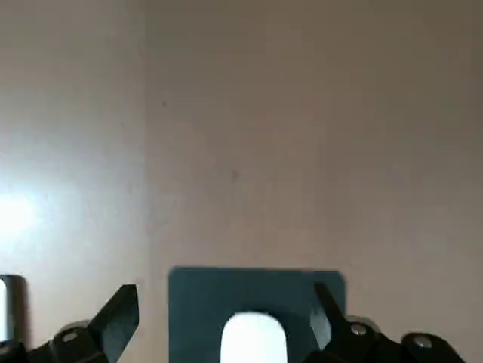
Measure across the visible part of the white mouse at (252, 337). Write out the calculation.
Physical size ≈ 5.5 cm
Edge pixels: (222, 337), (285, 337)
Apparent size = 285 − 222 = 63 px
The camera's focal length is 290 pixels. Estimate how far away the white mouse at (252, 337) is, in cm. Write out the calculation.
Depth = focal length × physical size / apparent size = 290 × 5.5 / 63 = 25.3 cm
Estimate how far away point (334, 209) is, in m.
0.259
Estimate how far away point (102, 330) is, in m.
0.106
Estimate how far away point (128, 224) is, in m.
0.282
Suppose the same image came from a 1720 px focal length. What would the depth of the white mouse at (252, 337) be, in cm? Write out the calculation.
Depth = focal length × physical size / apparent size = 1720 × 5.5 / 63 = 150.2 cm
